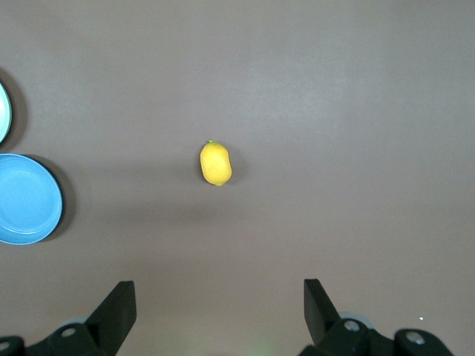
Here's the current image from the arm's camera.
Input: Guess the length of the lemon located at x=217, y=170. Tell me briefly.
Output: Roughly 9.4 cm.
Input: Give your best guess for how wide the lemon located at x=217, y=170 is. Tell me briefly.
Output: Around 5.7 cm across.
